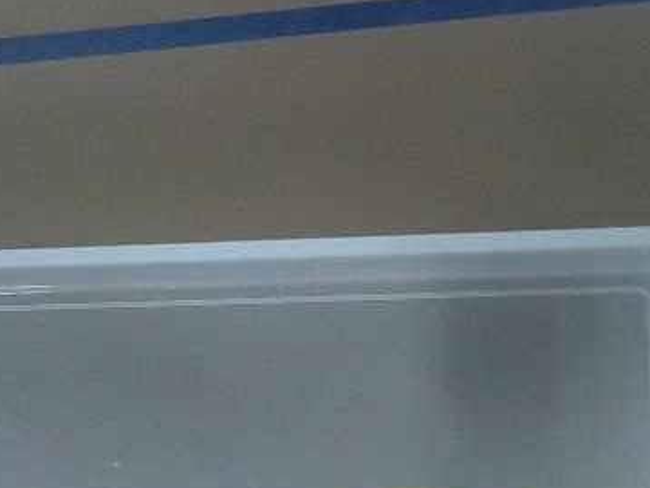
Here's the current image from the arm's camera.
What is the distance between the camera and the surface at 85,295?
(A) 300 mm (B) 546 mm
(A)
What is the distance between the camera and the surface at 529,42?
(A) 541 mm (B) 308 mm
(B)
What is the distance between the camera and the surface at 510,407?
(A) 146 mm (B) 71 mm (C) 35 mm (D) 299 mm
(D)
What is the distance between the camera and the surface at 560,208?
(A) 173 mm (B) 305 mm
(B)
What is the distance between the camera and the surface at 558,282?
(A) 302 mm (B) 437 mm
(A)
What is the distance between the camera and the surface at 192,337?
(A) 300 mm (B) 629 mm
(A)
